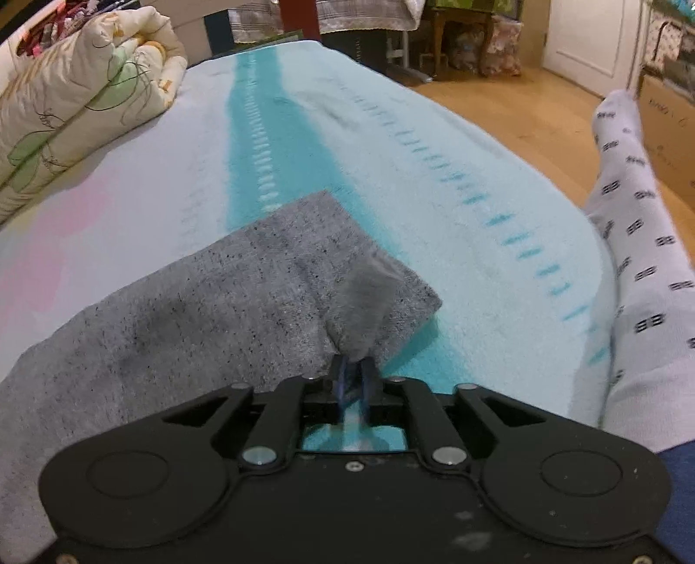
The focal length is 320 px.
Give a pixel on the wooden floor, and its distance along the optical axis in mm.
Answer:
(512, 113), 1287 mm

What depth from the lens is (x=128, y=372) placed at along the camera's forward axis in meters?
0.183

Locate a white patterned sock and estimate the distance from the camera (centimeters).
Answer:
(630, 243), 21.6 centimeters

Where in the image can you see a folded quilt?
(82, 100)

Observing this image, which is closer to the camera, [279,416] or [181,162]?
[279,416]

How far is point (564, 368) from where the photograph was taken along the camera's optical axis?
19.3 cm

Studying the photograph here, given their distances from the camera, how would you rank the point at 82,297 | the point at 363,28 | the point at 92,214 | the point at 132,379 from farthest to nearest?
the point at 363,28
the point at 92,214
the point at 82,297
the point at 132,379

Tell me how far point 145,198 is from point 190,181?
0.221ft

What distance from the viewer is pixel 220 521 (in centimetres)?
3.9

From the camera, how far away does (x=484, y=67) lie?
1.498m

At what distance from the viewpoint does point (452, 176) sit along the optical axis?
32.3 centimetres

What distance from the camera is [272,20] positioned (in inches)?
37.74

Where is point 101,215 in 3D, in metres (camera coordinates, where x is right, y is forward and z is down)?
(-0.350, 0.340, -0.107)

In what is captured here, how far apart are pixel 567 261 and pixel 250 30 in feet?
4.040

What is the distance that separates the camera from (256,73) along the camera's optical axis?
622mm

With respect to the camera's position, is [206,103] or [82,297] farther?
[206,103]

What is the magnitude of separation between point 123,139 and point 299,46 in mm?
600

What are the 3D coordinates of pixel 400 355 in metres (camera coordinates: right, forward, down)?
(0.030, 0.207, 0.041)

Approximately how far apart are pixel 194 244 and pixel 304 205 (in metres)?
0.115

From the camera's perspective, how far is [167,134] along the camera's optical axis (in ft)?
1.525
